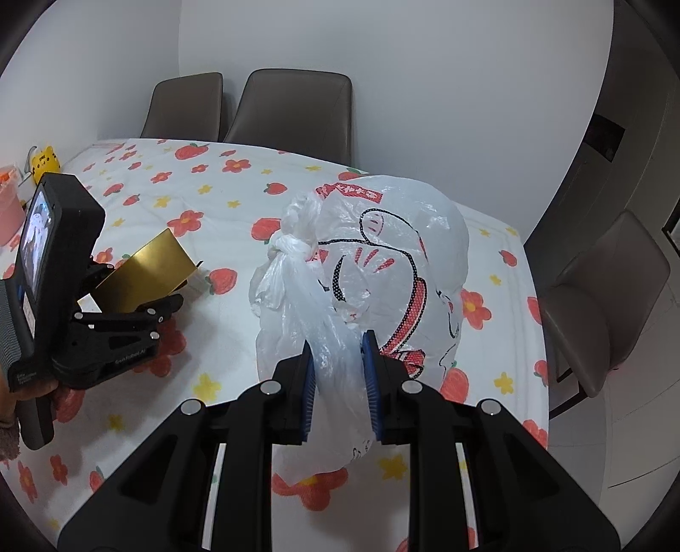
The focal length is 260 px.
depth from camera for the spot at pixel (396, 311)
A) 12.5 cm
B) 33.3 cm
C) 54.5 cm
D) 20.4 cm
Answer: A
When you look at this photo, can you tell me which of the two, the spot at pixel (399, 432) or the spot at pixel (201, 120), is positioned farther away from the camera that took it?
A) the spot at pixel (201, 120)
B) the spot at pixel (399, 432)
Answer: A
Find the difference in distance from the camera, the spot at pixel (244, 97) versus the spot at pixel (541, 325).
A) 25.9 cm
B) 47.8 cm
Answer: B
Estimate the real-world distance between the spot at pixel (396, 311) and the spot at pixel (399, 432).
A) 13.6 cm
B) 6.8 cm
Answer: B
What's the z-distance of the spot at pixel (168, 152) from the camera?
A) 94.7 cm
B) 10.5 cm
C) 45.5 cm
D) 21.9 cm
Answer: C
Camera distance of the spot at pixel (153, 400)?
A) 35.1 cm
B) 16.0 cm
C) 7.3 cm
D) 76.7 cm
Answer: B
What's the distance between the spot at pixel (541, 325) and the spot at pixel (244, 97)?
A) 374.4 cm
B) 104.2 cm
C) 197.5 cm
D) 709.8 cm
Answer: B
